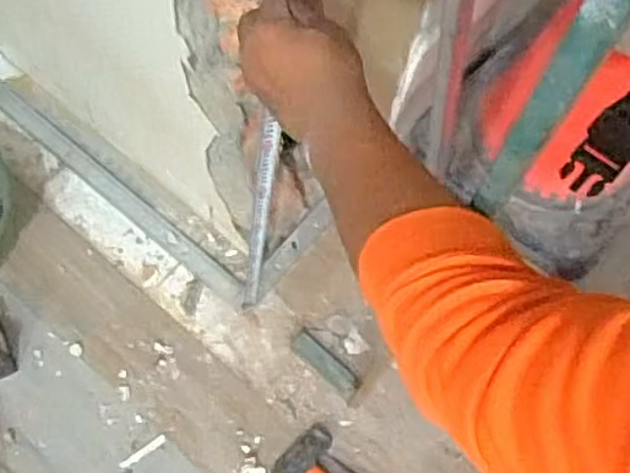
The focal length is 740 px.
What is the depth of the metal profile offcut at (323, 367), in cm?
122.2
